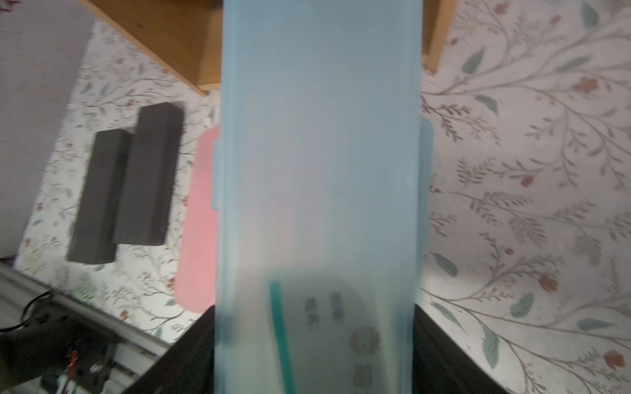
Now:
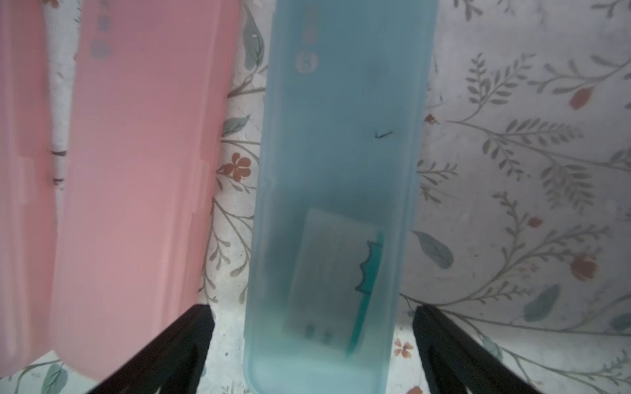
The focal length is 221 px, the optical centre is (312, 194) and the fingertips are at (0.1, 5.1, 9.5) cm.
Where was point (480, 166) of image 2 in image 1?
[470, 217]
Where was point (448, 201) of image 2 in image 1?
[451, 236]
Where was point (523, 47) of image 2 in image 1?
[487, 154]
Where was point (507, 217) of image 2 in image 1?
[490, 247]
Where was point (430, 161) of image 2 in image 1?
[439, 212]
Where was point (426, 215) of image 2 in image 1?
[439, 243]
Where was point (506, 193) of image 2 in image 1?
[487, 232]
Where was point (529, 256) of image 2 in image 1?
[508, 273]
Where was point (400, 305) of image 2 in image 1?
[423, 298]
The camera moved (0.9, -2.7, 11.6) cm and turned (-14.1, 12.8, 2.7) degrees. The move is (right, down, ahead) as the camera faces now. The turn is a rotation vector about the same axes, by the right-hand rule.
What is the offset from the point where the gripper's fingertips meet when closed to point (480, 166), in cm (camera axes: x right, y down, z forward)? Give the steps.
Match in image 1: (470, 217)
Lens distortion: small
With the camera's turn undone = (470, 217) rotated by (14.1, -12.8, -2.7) degrees = (405, 157)
Shift in x = 405 − 480 = -75 px
Pixels from centre = 405 − 312 = 93 px
Depth = (focal length × move right − pixels from centre × move ahead) ÷ shift = (221 × 0.9 − 93 × 11.6) ÷ (-75) = (198.9 − 1078.8) ÷ (-75) = -879.9 ÷ (-75) = 11.7 cm
Right of the camera = (x − centre x) × depth ÷ focal length = (480 − 312) × 11.7 ÷ 221 = 8.9 cm
Down from the camera = (y − centre y) × depth ÷ focal length = (166 − 194) × 11.7 ÷ 221 = -1.5 cm
Offset = (right, down, depth) − fingertips = (8.9, -1.5, 11.7) − (0.1, 5.1, 9.5) = (8.8, -6.6, 2.2) cm
Is that point where the fingertips would close? no
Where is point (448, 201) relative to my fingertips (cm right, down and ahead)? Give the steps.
Match in image 1: (451, 236)
Lens distortion: small
With the camera's turn undone = (451, 236) rotated by (14.1, -12.8, -2.7) degrees = (389, 175)
Shift in x = 389 − 448 = -59 px
Pixels from centre = 389 − 312 = 77 px
Depth = (focal length × move right − pixels from centre × move ahead) ÷ shift = (221 × 0.9 − 77 × 11.6) ÷ (-59) = (198.9 − 893.2) ÷ (-59) = -694.3 ÷ (-59) = 11.8 cm
Right of the camera = (x − centre x) × depth ÷ focal length = (448 − 312) × 11.8 ÷ 221 = 7.3 cm
Down from the camera = (y − centre y) × depth ÷ focal length = (201 − 194) × 11.8 ÷ 221 = 0.4 cm
Offset = (right, down, depth) − fingertips = (7.3, 0.4, 11.8) − (0.1, 5.1, 9.5) = (7.2, -4.7, 2.3) cm
Is that point where the fingertips would close? no
